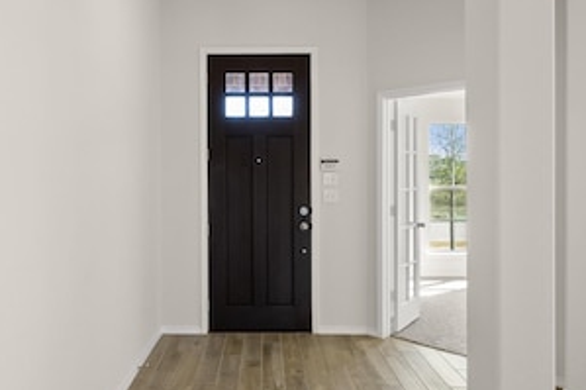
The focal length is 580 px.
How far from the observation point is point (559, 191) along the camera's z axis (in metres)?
3.84

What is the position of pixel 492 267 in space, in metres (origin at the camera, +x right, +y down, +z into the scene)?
(0.73, 0.26, 2.20)

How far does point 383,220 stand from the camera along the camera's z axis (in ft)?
16.2

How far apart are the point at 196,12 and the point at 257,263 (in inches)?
87.9

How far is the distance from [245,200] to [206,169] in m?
0.44

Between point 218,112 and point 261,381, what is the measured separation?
7.52 ft

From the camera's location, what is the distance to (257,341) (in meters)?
4.82

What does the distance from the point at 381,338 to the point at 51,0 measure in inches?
147

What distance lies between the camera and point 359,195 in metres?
5.05

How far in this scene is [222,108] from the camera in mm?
4999

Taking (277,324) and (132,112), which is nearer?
(132,112)

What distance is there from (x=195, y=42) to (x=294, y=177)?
145cm

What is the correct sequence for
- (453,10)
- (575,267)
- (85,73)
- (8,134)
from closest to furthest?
(8,134) < (85,73) < (575,267) < (453,10)

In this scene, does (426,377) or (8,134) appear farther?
(426,377)

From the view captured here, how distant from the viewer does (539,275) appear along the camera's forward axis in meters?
2.16

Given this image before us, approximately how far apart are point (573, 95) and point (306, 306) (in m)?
2.68

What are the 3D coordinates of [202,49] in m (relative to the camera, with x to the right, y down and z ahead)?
(-0.79, -1.26, 4.92)

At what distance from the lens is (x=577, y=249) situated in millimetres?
3627

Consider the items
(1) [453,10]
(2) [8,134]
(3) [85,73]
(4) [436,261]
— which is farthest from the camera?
(4) [436,261]

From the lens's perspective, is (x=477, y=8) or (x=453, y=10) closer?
(x=477, y=8)

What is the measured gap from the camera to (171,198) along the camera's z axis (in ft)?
16.3

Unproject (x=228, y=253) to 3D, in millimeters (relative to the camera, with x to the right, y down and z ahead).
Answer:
(-579, 510, 5050)

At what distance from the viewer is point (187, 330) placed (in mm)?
4997
